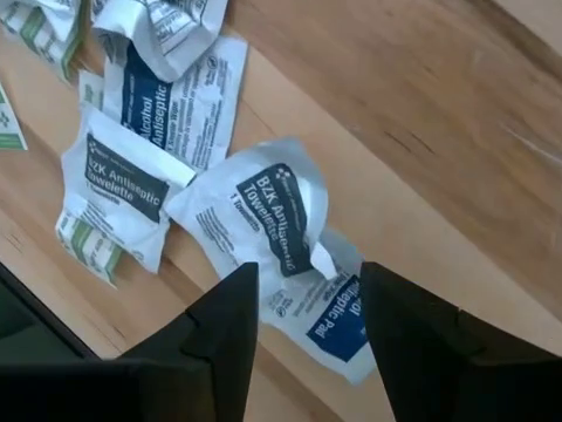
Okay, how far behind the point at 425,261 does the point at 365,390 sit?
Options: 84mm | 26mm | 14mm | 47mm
26mm
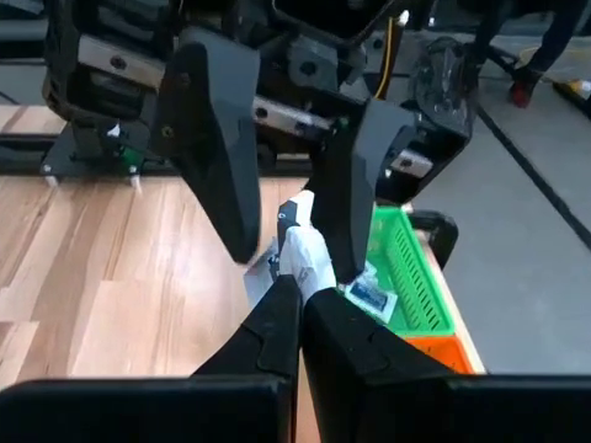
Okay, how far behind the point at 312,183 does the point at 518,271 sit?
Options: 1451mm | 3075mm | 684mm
1451mm
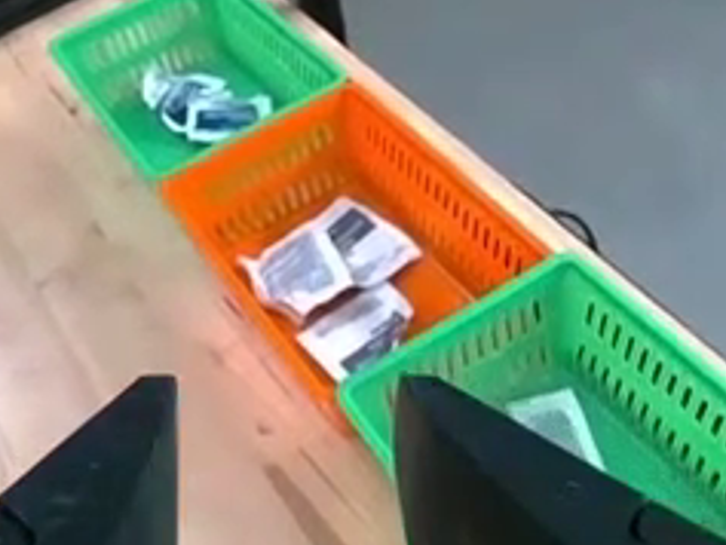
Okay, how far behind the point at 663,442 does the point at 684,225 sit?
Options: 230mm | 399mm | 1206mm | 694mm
1206mm
